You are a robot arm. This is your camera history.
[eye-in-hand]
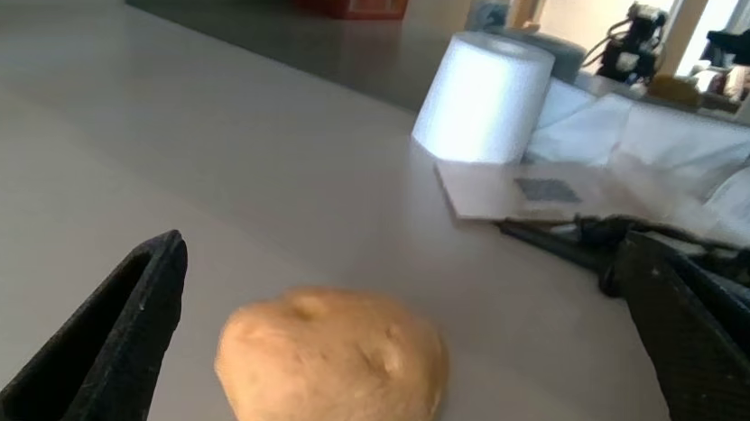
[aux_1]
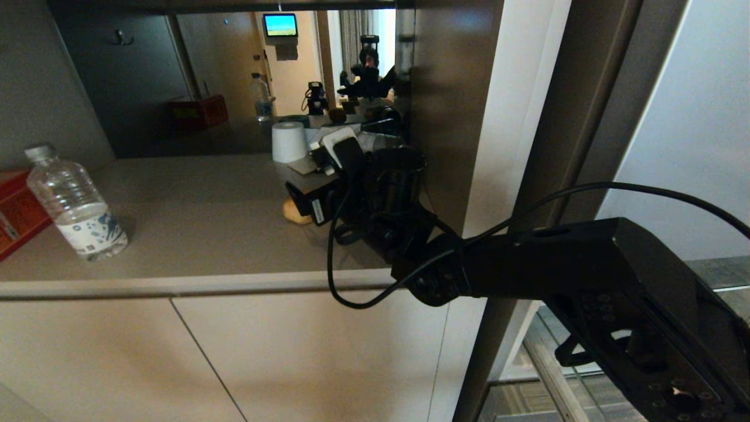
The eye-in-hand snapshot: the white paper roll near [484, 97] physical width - 95 millimetres
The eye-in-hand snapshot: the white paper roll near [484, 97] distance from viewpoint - 476 millimetres
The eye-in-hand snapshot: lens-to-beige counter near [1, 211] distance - 315 millimetres
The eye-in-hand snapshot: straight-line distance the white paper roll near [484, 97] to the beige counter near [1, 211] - 352 millimetres
